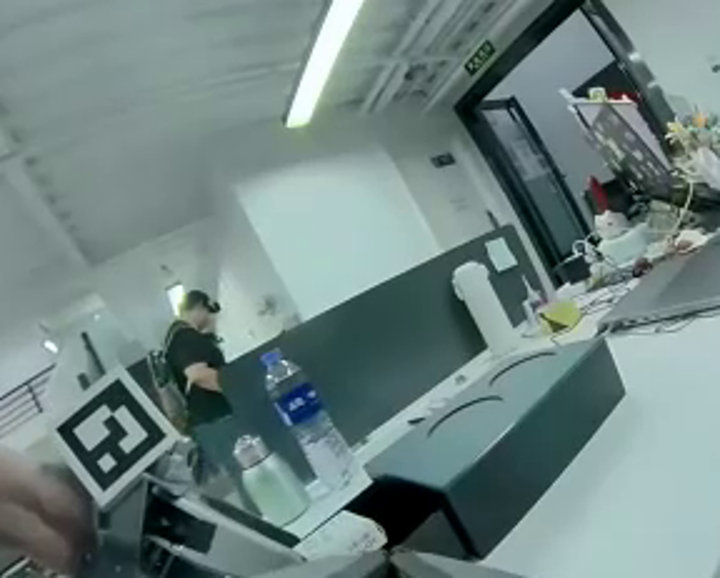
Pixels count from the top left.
Of the spot at <178, 263> and the spot at <161, 96>, which lies nearer to the camera? The spot at <161, 96>
If I'm looking through this camera, how far away is the spot at <508, 18>? Answer in m. 2.85 m
I want to know how far the spot at <581, 31> is from the camera. Answer in m. 2.97 m
Compute the depth of the spot at <716, 329> in camera coordinates. Answer in m. 0.33 m
If I'm looking through this camera, how far away is the spot at <328, 103>? Answer in m. 3.28 m
Give the depth of the spot at <466, 421> relative to the camera. Answer in m. 0.33 m
